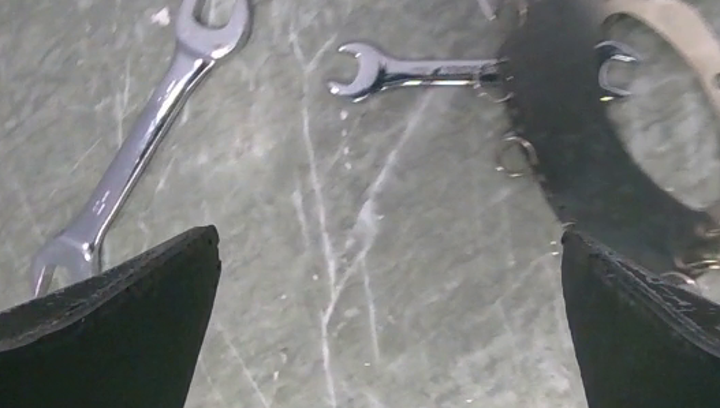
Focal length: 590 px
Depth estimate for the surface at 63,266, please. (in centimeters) 38.7 cm
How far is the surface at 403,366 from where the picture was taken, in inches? 13.2 in
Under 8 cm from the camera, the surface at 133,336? no
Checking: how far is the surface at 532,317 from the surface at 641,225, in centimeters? 7.6 cm
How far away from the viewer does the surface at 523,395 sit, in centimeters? 31.9 cm
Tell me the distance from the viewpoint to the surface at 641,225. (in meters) 0.302 m
